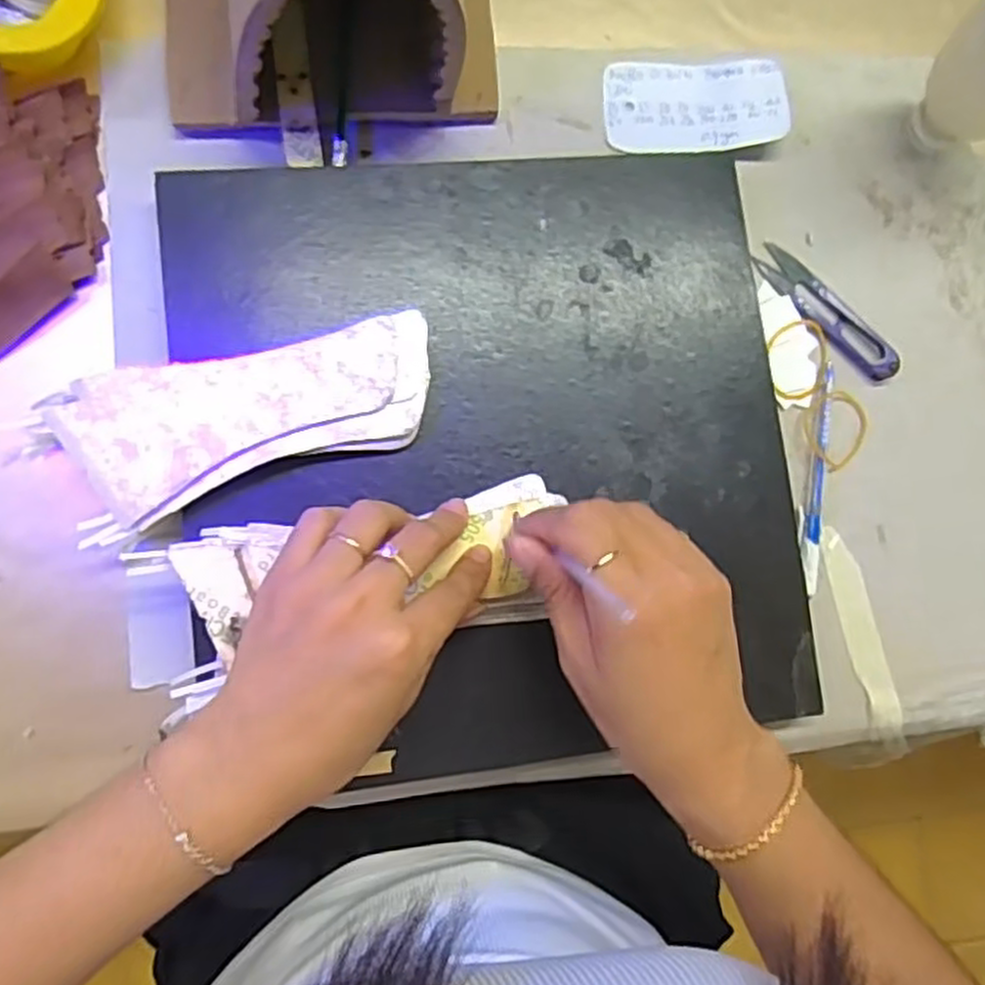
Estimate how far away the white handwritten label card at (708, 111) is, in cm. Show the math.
Edge pixels: (602, 109), (789, 104)
True span across the view ≈ 10.6 cm
Span in pixels = √((789 − 602)² + (109 − 104)²) = 187 px
Focal length ≈ 760 px
Depth = focal length × true span ÷ span in pixels = 760 × 10.6 ÷ 187 = 43.1 cm
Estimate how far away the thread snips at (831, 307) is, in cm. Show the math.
Edge pixels: (763, 244), (897, 373)
True span across the view ≈ 10.6 cm
Span in pixels = √((897 − 763)² + (373 − 244)²) = 186 px
Depth = focal length × true span ÷ span in pixels = 760 × 10.6 ÷ 186 = 43.3 cm
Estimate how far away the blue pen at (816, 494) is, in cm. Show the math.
Edge pixels: (824, 367), (807, 594)
True span across the view ≈ 12.8 cm
Span in pixels = √((824 − 807)² + (594 − 367)²) = 228 px
Depth = focal length × true span ÷ span in pixels = 760 × 12.8 ÷ 228 = 42.7 cm
